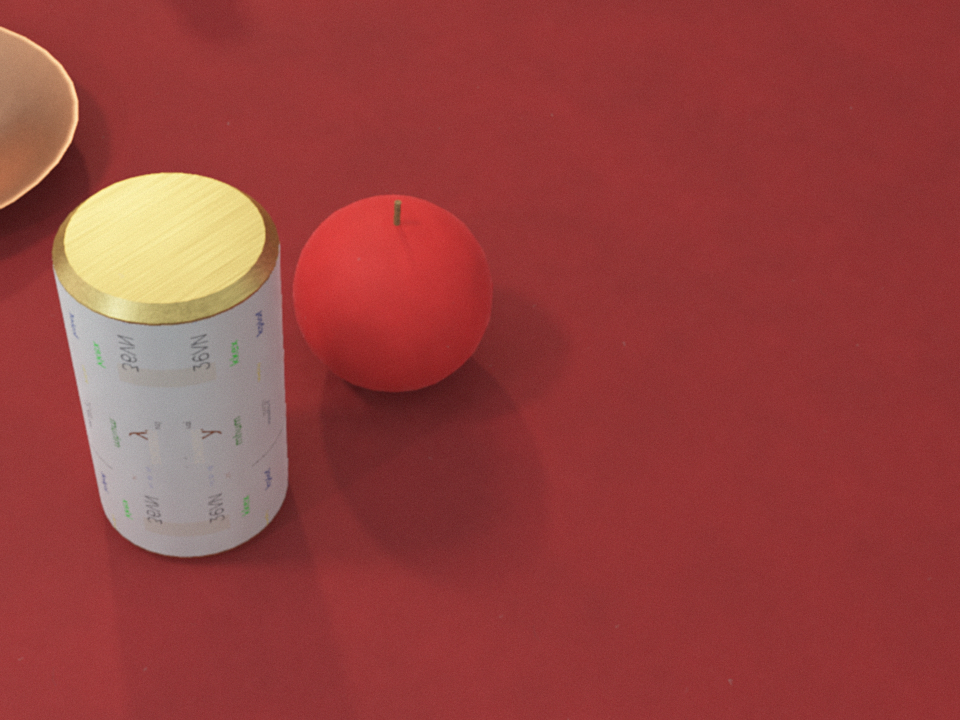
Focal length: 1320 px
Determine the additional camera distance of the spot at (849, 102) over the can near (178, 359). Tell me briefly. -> Roughly 0.301 m farther from the camera.
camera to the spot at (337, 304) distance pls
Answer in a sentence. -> It's about 0.473 m away.
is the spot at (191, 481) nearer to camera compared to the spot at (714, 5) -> yes
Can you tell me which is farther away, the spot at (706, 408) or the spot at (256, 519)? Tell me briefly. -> The spot at (706, 408), by depth.
